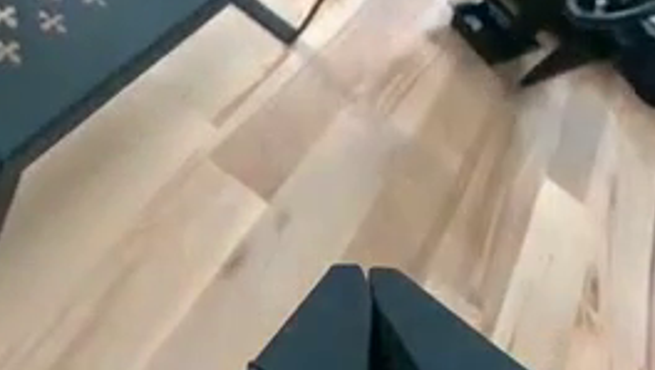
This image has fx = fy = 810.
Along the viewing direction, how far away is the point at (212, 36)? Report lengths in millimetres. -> 455 millimetres.
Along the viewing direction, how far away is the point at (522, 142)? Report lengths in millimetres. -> 548 millimetres.
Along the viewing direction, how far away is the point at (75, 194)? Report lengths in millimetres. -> 343 millimetres.
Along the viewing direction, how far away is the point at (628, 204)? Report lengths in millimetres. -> 568 millimetres.
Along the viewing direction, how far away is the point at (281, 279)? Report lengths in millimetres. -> 372 millimetres.
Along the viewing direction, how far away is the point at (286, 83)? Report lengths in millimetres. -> 462 millimetres.
